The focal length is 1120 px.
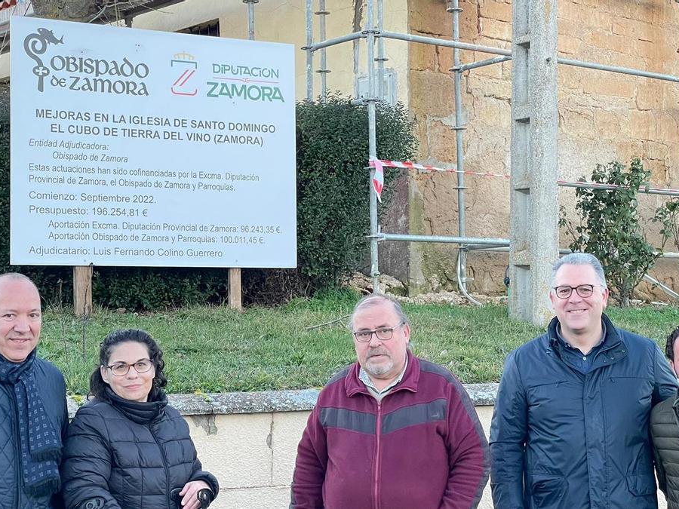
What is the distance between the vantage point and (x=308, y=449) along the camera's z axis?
13.6 ft

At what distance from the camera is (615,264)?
1100 centimetres

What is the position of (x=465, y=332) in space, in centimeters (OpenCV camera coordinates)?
(97, 61, 866)

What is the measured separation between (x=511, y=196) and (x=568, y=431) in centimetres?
568

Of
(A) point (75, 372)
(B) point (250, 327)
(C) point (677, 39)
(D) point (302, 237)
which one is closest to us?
(A) point (75, 372)

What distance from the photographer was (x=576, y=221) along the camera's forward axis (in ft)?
44.1

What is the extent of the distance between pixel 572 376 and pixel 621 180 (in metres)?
7.43

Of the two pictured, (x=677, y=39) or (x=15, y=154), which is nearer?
(x=15, y=154)

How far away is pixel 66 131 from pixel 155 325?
182cm

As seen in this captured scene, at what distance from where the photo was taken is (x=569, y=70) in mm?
13266

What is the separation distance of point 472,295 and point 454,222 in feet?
2.71

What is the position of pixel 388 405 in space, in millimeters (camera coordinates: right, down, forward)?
(176, 538, 4002)

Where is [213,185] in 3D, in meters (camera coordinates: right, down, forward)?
(-1.08, -0.59, 9.65)

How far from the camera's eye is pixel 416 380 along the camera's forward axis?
13.3ft

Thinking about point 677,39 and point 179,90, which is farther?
point 677,39

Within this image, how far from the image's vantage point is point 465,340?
323 inches

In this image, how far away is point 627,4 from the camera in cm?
1389

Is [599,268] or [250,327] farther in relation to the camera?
[250,327]

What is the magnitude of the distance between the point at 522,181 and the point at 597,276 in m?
5.51

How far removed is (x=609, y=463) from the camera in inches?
155

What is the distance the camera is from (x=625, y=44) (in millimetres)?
13851

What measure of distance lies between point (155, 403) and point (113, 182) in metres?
5.45

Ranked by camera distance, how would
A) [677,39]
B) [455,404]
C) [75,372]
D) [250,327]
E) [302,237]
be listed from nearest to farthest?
[455,404]
[75,372]
[250,327]
[302,237]
[677,39]
